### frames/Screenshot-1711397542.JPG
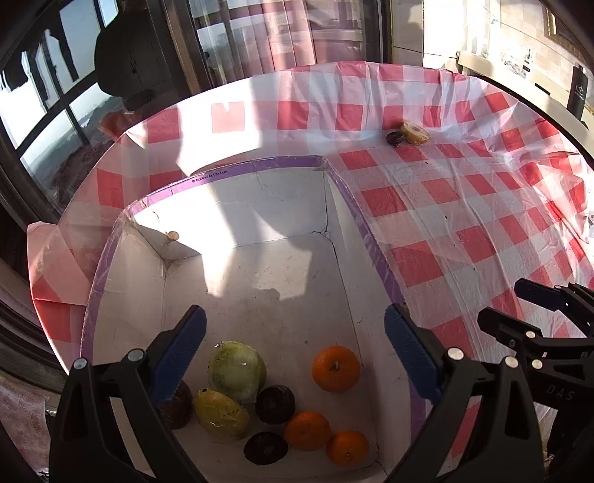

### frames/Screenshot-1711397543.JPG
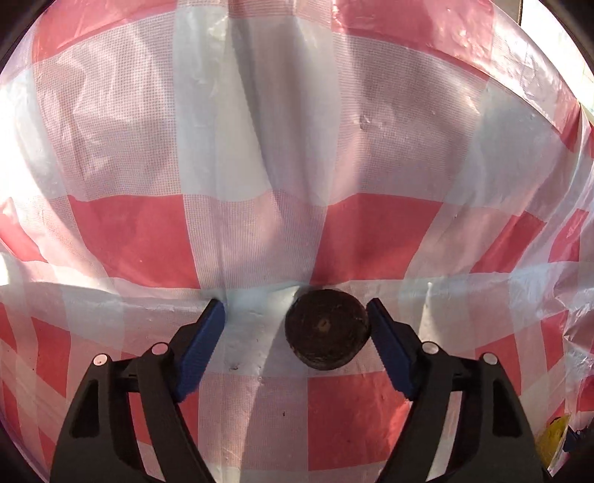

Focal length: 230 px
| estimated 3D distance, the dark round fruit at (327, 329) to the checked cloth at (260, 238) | 5.1 centimeters |
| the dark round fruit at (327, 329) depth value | 9.8 centimeters |
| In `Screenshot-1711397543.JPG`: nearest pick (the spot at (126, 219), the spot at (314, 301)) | The spot at (126, 219) |
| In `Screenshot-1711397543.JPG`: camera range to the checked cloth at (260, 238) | 8.4 centimeters |
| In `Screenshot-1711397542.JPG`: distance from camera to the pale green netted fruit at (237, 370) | 18.3 centimeters |
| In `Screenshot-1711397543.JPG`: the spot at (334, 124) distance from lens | 5.5 centimeters |
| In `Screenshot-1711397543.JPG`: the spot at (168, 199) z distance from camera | 6.4 centimeters |
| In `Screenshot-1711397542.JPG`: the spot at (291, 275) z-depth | 27.2 centimeters |
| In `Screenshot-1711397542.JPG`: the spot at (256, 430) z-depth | 17.4 centimeters |
